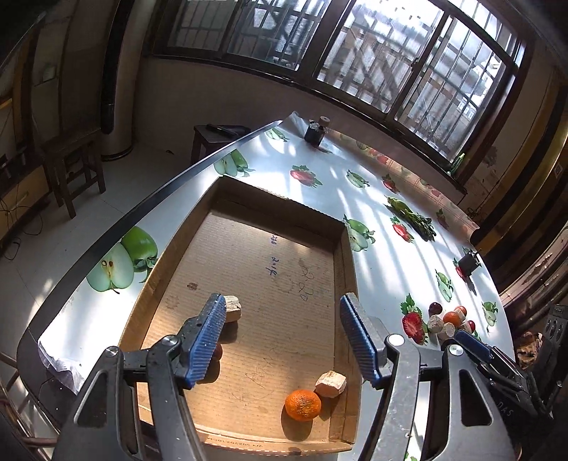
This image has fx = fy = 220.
Question: Quick one: depth of the surface at x=371, y=209? Use meters. Format: JSON
Answer: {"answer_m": 0.483}

Question: Work out whether the surface at x=278, y=174 or the tan block at x=331, y=384 is the more distant one. Format: JSON
Answer: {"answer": "surface at x=278, y=174"}

Question: Say the depth of the surface at x=432, y=322. Use meters. Format: JSON
Answer: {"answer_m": 0.288}

